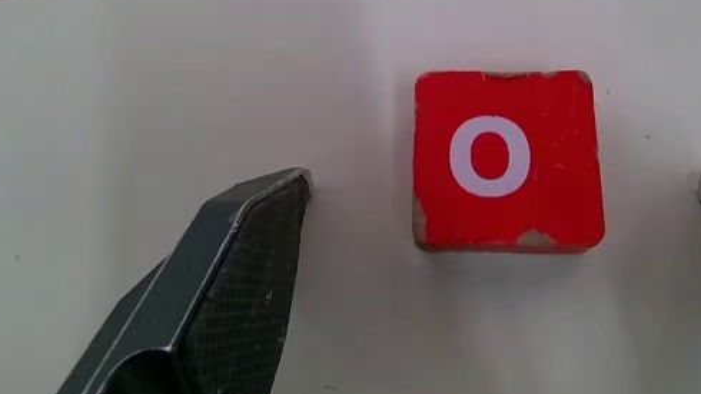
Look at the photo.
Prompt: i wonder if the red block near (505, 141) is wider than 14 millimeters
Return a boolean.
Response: true

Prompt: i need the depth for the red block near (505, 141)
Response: 96 millimeters

